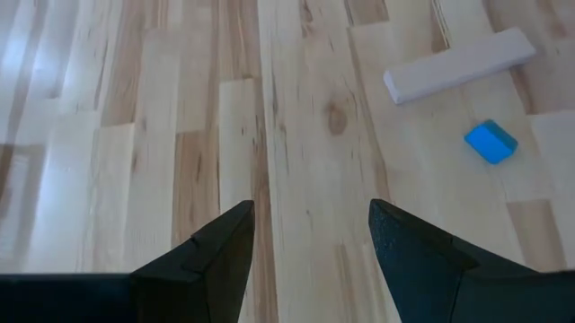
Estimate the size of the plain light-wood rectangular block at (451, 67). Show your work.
Actual size ~ 12.6 cm
Opposite edges: (388, 88), (528, 42)
Size in pixels = sqrt((528 - 388)**2 + (88 - 42)**2) = 147 px
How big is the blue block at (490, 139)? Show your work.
Actual size ~ 3.1 cm
Opposite edges: (477, 126), (507, 156)
Size in pixels = sqrt((507 - 477)**2 + (156 - 126)**2) = 42 px
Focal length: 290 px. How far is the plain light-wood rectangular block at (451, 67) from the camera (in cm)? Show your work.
Depth = focal length * actual size / size in pixels = 290 * 12.6 / 147 = 24.9 cm
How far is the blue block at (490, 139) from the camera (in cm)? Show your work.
Depth = focal length * actual size / size in pixels = 290 * 3.1 / 42 = 21.4 cm
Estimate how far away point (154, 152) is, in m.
0.279
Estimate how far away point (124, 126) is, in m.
0.294
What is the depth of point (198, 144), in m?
0.275
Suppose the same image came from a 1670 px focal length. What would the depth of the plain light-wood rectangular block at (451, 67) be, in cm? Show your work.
Depth = focal length * actual size / size in pixels = 1670 * 12.6 / 147 = 143.1 cm
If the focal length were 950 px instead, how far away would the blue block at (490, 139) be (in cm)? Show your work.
Depth = focal length * actual size / size in pixels = 950 * 3.1 / 42 = 70.1 cm
